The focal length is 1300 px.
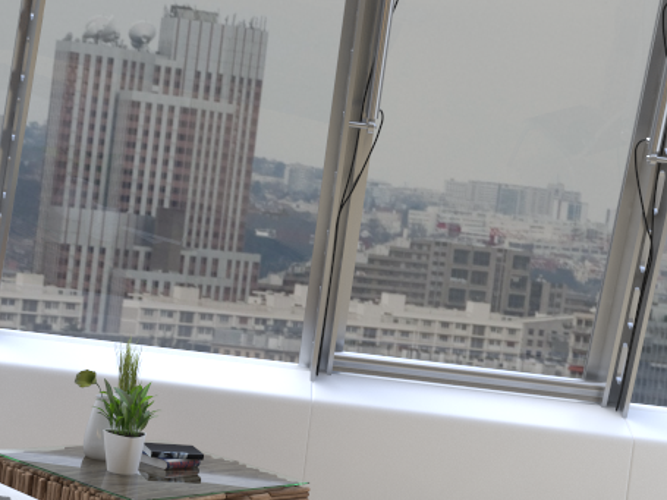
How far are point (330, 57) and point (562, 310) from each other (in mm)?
1740

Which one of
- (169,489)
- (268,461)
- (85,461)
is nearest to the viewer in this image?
(169,489)

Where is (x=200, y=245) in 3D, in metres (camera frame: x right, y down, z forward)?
(-0.67, -0.02, 6.54)

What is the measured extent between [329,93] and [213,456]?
74.1 inches

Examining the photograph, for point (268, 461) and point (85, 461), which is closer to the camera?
point (85, 461)

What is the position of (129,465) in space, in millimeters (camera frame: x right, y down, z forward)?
(-782, 828, 4944)

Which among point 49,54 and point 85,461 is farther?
point 49,54

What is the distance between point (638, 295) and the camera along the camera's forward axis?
21.7 ft

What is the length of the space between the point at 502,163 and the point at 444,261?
1.87 ft

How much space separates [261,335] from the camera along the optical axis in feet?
22.0

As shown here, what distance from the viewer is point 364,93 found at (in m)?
6.16

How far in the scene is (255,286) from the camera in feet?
21.7

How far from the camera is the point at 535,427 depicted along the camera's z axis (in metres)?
6.28

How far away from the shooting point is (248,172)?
6428 mm

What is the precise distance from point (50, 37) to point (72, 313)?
1.42 meters

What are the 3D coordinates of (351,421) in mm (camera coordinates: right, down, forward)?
(82, 820, 6235)

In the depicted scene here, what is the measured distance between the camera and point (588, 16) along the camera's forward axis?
6234 mm

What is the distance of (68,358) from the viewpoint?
6286mm

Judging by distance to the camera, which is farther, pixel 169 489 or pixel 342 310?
pixel 342 310

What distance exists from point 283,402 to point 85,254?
50.6 inches

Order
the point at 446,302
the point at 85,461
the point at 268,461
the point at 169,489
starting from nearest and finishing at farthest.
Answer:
the point at 169,489, the point at 85,461, the point at 268,461, the point at 446,302

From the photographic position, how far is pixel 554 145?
6415 mm

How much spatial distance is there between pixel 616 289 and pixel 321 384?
1.54 m
